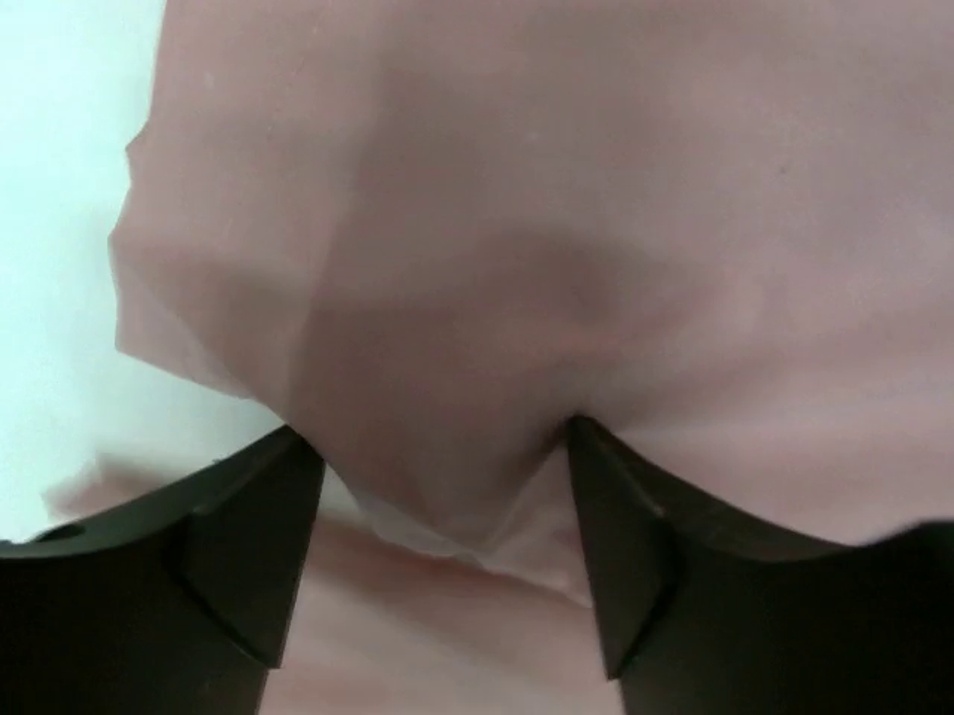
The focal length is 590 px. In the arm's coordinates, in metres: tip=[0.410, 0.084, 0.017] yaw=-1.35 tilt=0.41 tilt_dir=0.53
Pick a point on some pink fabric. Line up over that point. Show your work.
Pink fabric: pixel (436, 227)
Where the gripper would land: (444, 428)
Gap right in the picture ~ -0.002 m
Gap up in the picture ~ 0.052 m
Picture right, in the arm's axes = (cos(yaw), sin(yaw)) = (cos(-1.35), sin(-1.35)) = (0.219, -0.976)
Picture up, in the arm's axes = (-sin(yaw), cos(yaw)) = (0.976, 0.219)
Move = gap right * picture right + gap up * picture up = -0.002 * (0.219, -0.976) + 0.052 * (0.976, 0.219) = (0.050, 0.013) m
Target = tip + move = (0.410, 0.084) + (0.050, 0.013) = (0.460, 0.097) m
Distance to move = sqrt(0.050**2 + 0.013**2) = 0.052 m
Lined up before the move (within 0.02 m)? 0.052 >= 0.02, so no
